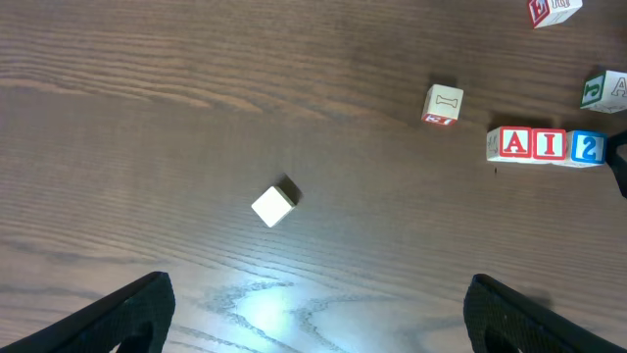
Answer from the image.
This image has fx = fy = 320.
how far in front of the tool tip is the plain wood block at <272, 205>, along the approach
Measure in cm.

20.3

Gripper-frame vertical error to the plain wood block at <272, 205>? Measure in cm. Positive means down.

9.4

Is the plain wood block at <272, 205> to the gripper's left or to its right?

left

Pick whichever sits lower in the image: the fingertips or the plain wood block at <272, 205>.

the fingertips

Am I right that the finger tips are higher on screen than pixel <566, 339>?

yes

